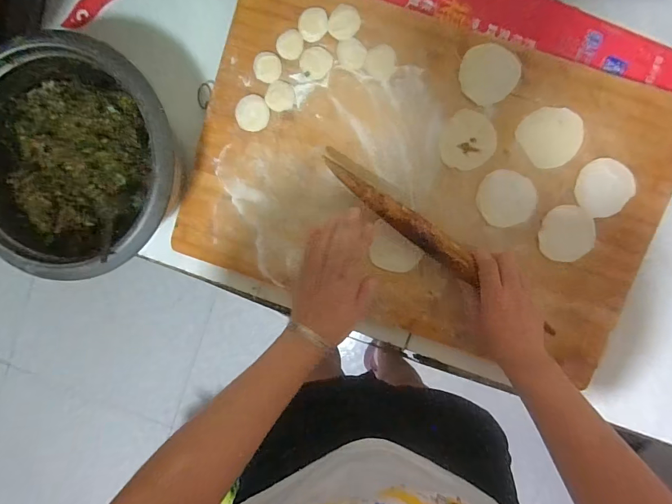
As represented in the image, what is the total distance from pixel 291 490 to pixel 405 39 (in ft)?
1.702

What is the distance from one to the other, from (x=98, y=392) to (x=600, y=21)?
1723 mm

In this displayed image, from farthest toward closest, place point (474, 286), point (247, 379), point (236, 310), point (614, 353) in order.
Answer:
point (236, 310) → point (614, 353) → point (474, 286) → point (247, 379)

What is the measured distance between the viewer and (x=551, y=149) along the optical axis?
0.475 metres

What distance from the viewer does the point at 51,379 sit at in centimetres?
143.2

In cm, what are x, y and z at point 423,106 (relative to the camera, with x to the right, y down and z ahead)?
(10.5, -17.5, 47.6)

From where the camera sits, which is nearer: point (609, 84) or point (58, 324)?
point (609, 84)

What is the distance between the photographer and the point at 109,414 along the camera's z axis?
1.446 m

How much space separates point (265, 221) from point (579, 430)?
16.09 inches

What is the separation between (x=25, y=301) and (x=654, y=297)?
164.2cm

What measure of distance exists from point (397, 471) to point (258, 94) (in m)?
0.458

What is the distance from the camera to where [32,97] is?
0.474 meters

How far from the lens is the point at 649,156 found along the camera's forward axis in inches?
18.39

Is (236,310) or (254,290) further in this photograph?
(236,310)

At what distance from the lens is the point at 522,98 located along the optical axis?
469 mm

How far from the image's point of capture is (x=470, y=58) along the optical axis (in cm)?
46.5

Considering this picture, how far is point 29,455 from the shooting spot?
1.437 m

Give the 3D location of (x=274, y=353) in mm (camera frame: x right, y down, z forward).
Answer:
(-64, 105, 411)

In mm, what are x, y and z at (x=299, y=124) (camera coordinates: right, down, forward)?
(-45, -158, 490)

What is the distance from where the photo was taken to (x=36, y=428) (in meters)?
1.428

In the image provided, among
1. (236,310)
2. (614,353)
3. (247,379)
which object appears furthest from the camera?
(236,310)

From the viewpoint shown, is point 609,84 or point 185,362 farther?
point 185,362

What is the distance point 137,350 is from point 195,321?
283 mm
